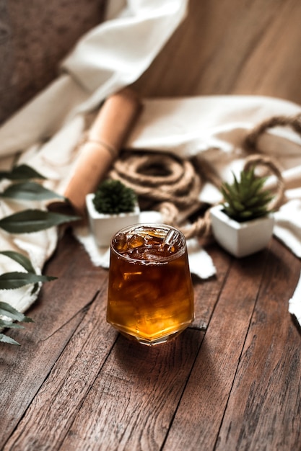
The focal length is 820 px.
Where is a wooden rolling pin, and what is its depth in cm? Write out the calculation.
Location: (100, 148)
Opposite edges: (66, 210), (131, 91)
Size in pixels = √((131 − 66)² + (210 − 91)²) = 136 px
True size ≈ 17.5 cm
Depth = focal length × true size / size in pixels = 820 × 17.5 / 136 = 105.5 cm
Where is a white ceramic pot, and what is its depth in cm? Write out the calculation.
Location: (241, 233)
Opposite edges: (211, 225), (270, 238)
Size in pixels = √((270 − 211)² + (238 − 225)²) = 60 px
True size ≈ 6.7 cm
Depth = focal length × true size / size in pixels = 820 × 6.7 / 60 = 91.6 cm
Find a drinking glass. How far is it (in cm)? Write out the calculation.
Location: (150, 283)
Opposite edges: (147, 224), (151, 345)
Size in pixels = √((151 − 147)² + (345 − 224)²) = 121 px
True size ≈ 11.6 cm
Depth = focal length × true size / size in pixels = 820 × 11.6 / 121 = 78.6 cm
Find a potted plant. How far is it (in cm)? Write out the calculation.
Location: (243, 215)
Opposite edges: (237, 256), (251, 167)
Size in pixels = √((251 − 237)² + (256 − 167)²) = 90 px
True size ≈ 10.2 cm
Depth = focal length × true size / size in pixels = 820 × 10.2 / 90 = 92.9 cm
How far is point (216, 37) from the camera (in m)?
1.131
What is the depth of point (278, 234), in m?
0.963
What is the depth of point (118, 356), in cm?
80.1
